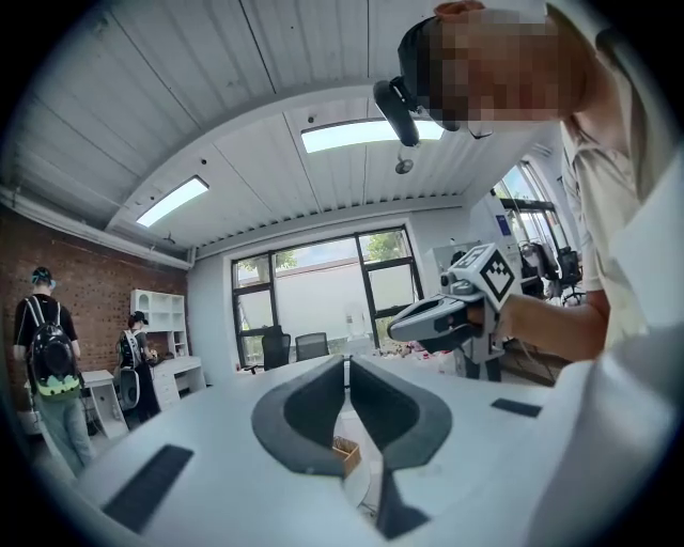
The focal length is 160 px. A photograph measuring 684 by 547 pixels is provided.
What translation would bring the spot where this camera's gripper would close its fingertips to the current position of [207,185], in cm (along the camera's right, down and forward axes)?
(-131.6, -92.5, 105.5)

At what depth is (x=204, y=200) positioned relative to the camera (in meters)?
1.667

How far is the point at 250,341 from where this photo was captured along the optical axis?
2.814 metres

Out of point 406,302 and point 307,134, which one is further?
point 406,302

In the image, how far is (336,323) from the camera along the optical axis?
274.8 centimetres

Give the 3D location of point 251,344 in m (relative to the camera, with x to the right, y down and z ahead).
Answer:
(-1.819, 1.360, 2.807)

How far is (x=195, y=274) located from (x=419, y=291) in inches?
179.96

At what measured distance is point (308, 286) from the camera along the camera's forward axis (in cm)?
291.1

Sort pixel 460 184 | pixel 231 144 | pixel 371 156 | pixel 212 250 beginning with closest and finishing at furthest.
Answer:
1. pixel 231 144
2. pixel 371 156
3. pixel 460 184
4. pixel 212 250

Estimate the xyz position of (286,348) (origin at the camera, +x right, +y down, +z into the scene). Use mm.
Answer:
(-837, 1076, 2193)

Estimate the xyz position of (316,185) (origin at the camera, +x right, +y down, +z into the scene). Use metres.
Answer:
(-0.367, -1.227, 2.014)

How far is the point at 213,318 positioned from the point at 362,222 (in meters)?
3.325

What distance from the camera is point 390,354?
2.412 m

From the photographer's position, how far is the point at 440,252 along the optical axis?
6.829 ft

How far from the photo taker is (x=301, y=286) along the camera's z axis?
2.919 m

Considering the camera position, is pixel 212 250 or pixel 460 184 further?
pixel 212 250

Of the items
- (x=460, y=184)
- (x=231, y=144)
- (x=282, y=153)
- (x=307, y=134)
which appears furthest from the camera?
(x=460, y=184)

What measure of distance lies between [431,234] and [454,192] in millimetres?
1028

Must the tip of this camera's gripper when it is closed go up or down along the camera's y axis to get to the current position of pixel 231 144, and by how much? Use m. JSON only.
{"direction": "up", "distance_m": 1.314}

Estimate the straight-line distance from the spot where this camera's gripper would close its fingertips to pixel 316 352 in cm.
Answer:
239.1

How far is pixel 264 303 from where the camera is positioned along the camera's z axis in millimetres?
2907

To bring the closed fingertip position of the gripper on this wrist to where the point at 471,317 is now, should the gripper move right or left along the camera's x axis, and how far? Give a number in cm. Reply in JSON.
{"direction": "right", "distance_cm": 16.2}

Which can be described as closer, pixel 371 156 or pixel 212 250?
pixel 371 156

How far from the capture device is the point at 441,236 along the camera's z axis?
2.620 meters

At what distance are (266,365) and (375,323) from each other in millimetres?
1870

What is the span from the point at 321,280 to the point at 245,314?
67.28 inches

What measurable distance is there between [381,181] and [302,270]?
201.8 cm
